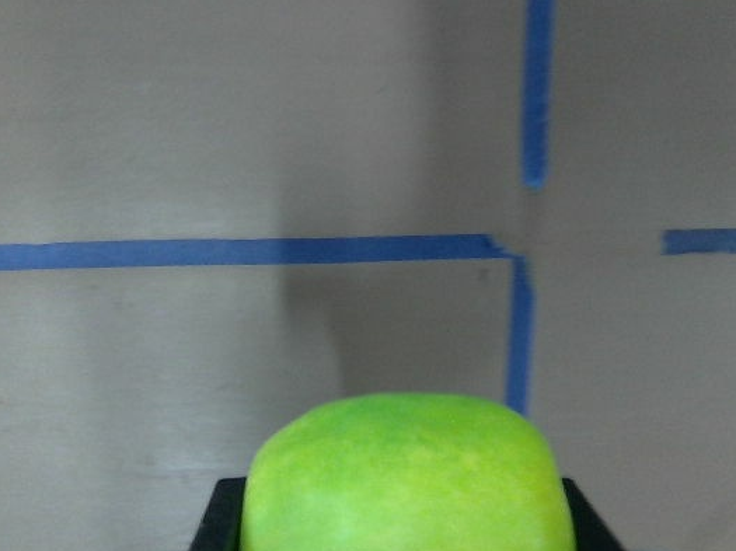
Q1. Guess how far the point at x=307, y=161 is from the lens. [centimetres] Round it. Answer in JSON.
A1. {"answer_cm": 24}

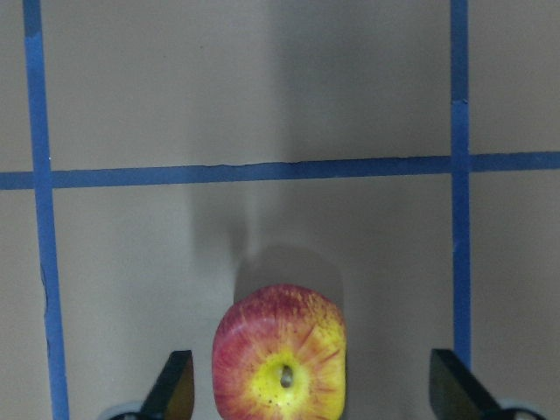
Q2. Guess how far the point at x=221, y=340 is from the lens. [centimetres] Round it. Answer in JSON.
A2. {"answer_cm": 18}

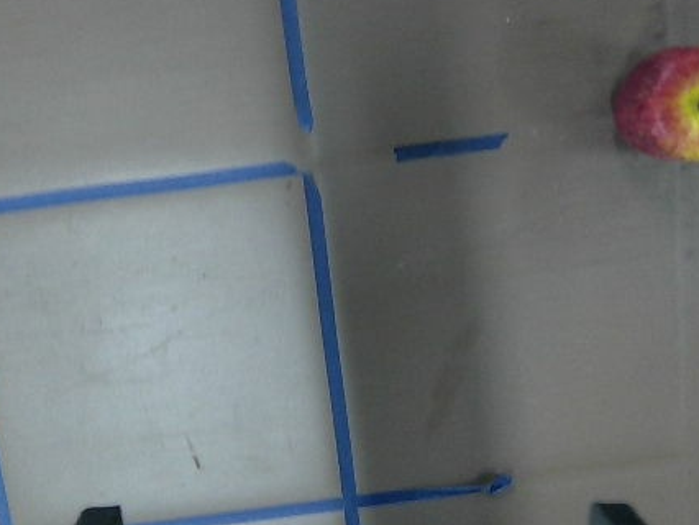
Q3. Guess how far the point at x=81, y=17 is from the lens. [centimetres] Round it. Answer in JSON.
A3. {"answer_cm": 45}

